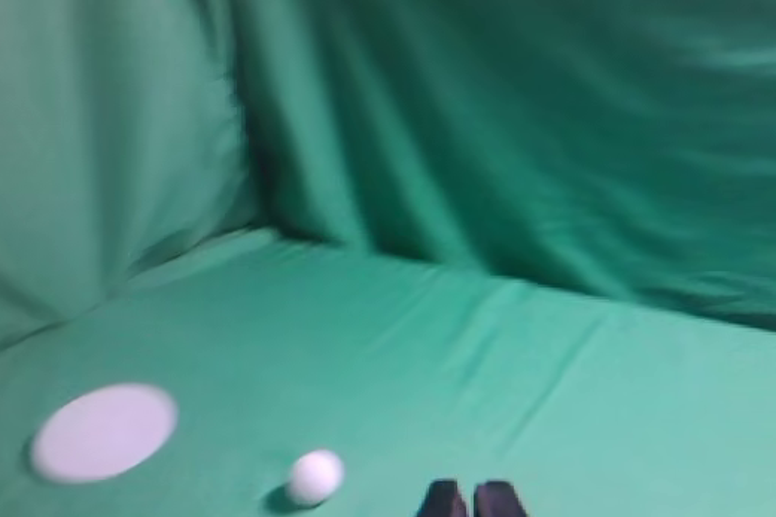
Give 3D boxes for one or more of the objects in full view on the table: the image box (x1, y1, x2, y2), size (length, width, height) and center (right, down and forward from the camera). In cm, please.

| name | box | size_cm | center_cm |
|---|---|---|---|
| white ball | [287, 450, 344, 507] | [6.1, 3.2, 3.9] | [-5.1, 18.1, 60.5] |

